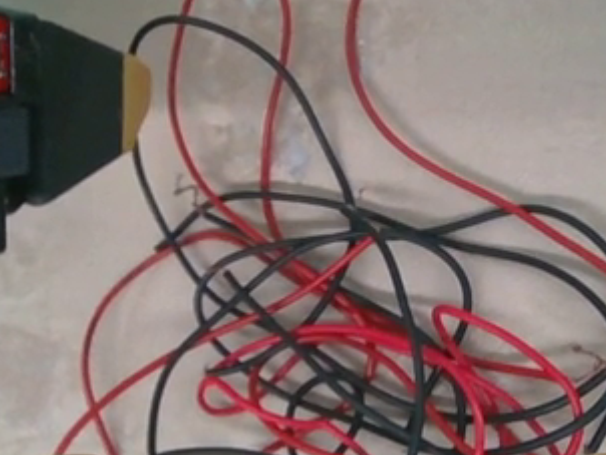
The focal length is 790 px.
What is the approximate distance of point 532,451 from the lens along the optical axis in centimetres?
26.3

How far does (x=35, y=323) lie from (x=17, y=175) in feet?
0.49

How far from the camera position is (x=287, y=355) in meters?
0.31

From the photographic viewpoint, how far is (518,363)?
0.27 metres

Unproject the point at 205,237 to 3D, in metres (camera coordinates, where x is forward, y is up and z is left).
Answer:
(0.330, -0.004, 0.040)

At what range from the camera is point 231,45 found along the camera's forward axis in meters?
0.34

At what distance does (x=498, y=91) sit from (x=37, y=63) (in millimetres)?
160

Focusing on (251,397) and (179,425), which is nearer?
(251,397)

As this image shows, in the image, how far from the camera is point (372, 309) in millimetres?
293

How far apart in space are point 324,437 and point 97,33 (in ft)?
0.70

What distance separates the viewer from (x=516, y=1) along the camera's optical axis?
0.29 m

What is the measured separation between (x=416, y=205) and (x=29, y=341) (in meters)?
0.19

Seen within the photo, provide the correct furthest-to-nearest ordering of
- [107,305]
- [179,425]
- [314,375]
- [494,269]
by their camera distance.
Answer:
[107,305], [179,425], [314,375], [494,269]

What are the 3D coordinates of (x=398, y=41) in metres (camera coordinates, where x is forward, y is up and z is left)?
(0.307, 0.073, -0.038)

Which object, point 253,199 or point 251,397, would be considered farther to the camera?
point 253,199

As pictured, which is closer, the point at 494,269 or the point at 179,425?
the point at 494,269

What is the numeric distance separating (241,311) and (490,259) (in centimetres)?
10.1

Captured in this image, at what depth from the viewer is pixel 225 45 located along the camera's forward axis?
1.117 ft

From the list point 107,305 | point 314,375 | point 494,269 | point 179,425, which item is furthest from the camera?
point 107,305

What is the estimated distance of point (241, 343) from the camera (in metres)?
0.32

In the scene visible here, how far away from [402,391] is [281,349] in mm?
48

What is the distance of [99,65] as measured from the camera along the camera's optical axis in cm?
25.3

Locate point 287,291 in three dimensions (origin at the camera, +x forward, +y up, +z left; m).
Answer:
(0.312, -0.025, 0.006)
